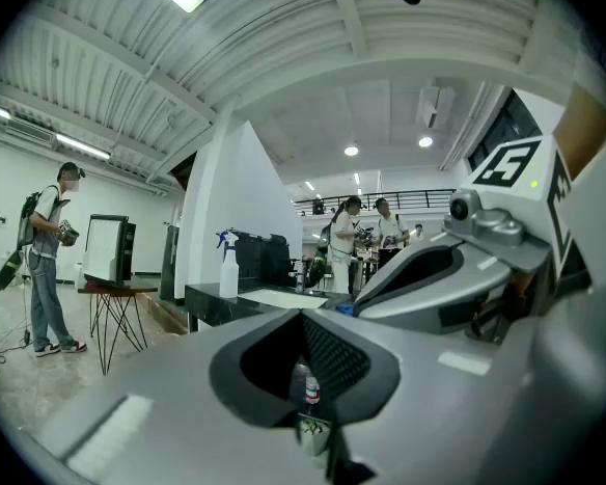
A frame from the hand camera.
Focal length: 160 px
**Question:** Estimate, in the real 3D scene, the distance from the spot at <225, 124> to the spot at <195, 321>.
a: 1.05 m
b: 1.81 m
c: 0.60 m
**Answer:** b

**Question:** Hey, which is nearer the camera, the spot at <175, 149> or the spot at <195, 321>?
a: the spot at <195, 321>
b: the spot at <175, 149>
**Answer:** a

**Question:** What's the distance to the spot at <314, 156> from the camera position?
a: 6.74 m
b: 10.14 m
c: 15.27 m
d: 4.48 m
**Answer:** a

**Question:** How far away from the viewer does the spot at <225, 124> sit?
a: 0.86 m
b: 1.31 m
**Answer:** b

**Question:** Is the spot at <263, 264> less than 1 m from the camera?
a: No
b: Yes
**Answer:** a

